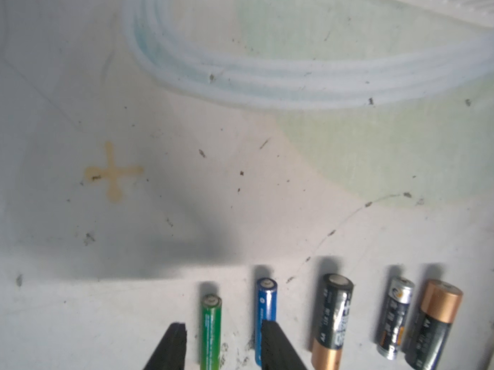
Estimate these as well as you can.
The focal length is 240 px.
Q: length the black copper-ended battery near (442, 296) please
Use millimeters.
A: 49 millimeters
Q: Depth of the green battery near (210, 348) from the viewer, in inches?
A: 4.6 inches
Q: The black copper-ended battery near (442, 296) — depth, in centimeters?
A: 12.5 centimeters
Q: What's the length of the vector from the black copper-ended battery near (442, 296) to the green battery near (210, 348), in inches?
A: 4.9 inches
